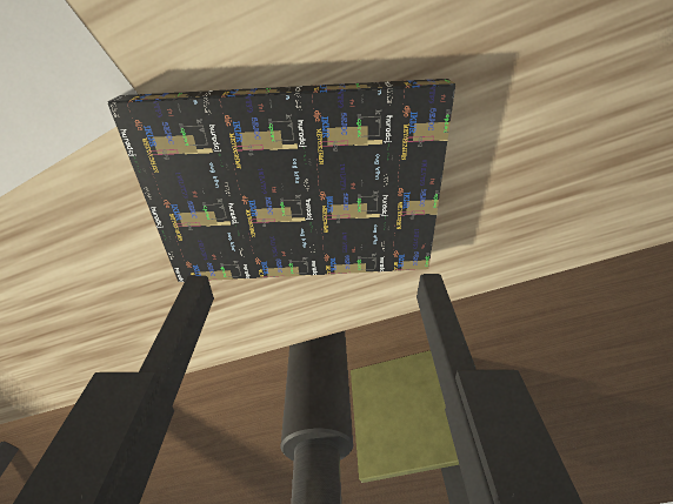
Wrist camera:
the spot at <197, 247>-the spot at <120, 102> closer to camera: spot at <120, 102>
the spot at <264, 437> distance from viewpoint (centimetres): 223.6
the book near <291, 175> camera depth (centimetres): 22.8
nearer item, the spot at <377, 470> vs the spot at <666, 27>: spot at <666, 27>
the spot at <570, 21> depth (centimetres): 19.7
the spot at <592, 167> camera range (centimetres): 25.0
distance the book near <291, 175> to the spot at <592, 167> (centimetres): 21.1
